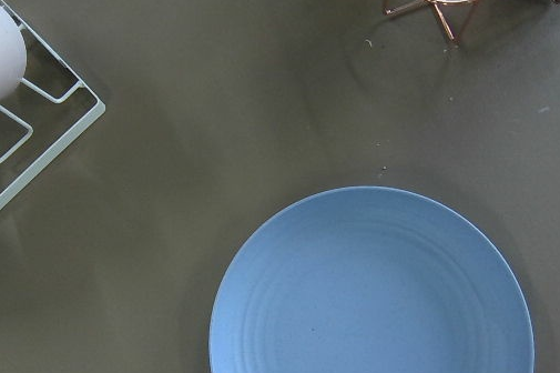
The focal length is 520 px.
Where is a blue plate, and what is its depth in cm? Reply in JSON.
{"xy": [372, 338], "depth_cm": 38.7}
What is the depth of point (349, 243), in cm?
39.7
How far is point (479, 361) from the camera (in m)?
0.37
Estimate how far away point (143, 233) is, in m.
0.42
